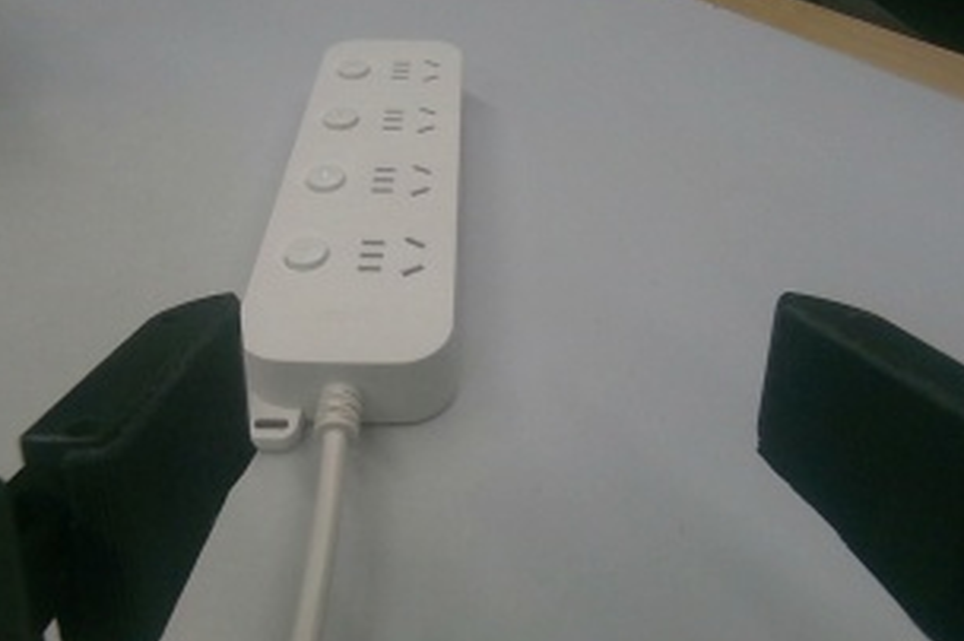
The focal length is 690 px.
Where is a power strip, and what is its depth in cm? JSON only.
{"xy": [350, 293], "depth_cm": 22.1}
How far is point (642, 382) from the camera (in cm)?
23.5
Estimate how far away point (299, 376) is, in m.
0.205
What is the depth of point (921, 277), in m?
0.273
